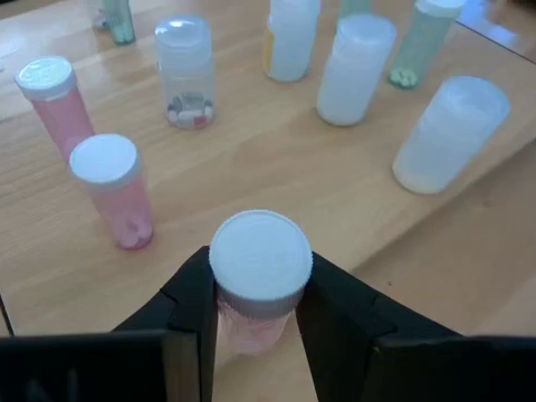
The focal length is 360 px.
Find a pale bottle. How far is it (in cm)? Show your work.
Location: (450, 133)
Edges: (420, 116), (476, 154)
Apparent span = sqrt((476 - 420)**2 + (154 - 116)**2) = 68 px
True span ~ 3.4 cm
Distance = focal length * true span / apparent span = 360 * 3.4 / 68 = 18.0 cm
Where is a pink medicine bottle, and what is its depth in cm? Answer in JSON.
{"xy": [257, 284], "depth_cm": 8.8}
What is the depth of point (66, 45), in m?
0.36
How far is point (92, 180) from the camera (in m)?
0.14
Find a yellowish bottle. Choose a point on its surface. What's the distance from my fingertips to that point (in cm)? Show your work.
Where the fingertips would meet: pixel (257, 267), depth ~ 11.0 cm
Yellowish bottle: pixel (292, 40), depth ~ 24.5 cm
Ahead = object depth - fingertip depth = 24.5 - 11.0 = 13.5 cm
Right of the fingertips ~ 3.6 cm
Down from the fingertips ~ -13.0 cm
Straight-line distance = sqrt(ahead**2 + right**2 + down**2) = sqrt(13.5**2 + 3.6**2 + (-13.0)**2) = 19.1 cm
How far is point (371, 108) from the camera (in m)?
0.26
